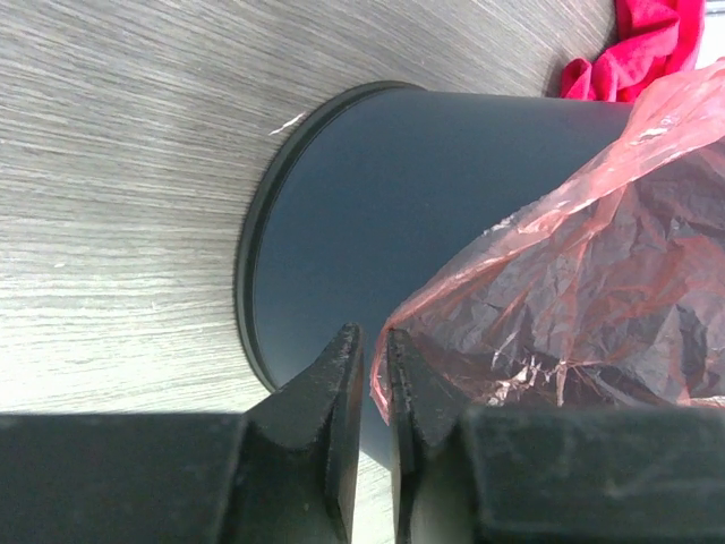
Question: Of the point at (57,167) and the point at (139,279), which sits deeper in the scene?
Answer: The point at (139,279)

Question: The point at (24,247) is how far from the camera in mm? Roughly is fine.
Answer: Approximately 195 millimeters

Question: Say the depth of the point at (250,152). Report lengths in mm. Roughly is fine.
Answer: Approximately 252 millimeters

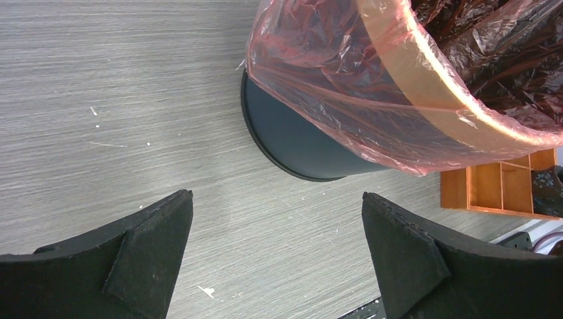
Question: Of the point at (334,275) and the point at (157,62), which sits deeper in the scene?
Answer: The point at (334,275)

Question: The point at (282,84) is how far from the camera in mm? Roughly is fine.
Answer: Approximately 227 millimeters

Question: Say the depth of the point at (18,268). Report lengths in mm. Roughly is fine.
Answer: Approximately 51 millimeters

